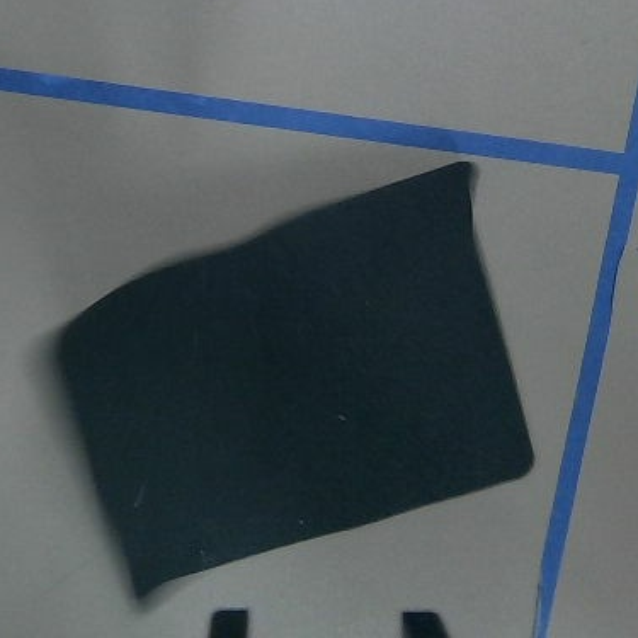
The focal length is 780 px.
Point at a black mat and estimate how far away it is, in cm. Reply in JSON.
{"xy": [300, 376], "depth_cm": 36.7}
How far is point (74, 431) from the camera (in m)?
0.368
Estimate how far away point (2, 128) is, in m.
0.348
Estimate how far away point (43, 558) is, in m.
0.376
